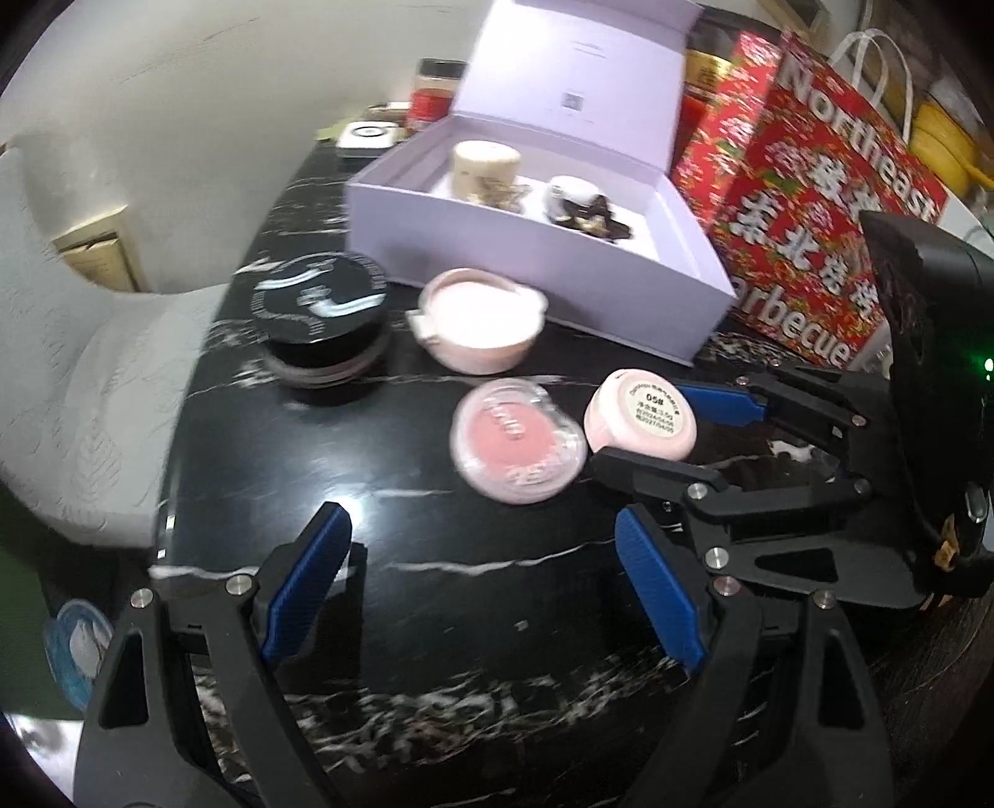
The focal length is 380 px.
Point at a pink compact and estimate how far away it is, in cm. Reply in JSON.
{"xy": [519, 450], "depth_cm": 15.2}
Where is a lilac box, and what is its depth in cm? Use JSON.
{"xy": [578, 85], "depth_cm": 28.1}
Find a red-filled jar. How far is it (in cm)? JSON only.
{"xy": [436, 82], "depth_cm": 31.3}
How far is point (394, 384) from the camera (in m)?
0.172
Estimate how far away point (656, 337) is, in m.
0.206
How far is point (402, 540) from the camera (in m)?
0.132
